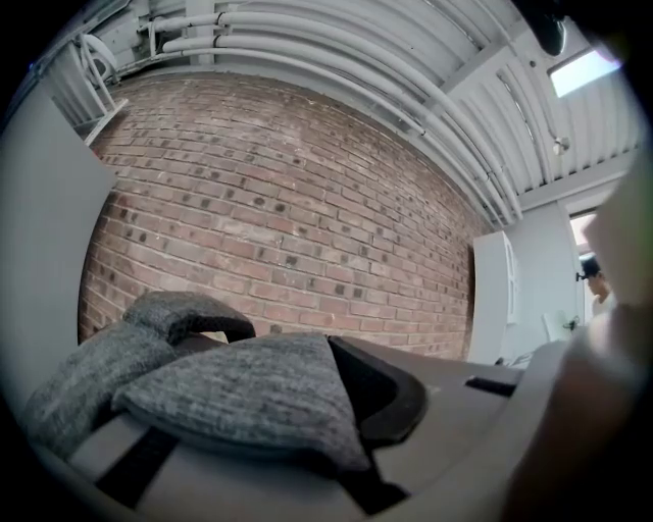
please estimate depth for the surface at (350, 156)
It's about 69.3 cm away.

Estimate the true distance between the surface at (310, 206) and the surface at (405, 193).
About 60.0 cm, straight-line.

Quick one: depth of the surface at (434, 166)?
It's 103.7 cm away.

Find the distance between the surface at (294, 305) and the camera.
I'd estimate 49.9 cm.

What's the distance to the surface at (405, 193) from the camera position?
Roughly 79.8 cm from the viewpoint.

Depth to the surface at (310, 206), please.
It's about 57.3 cm away.

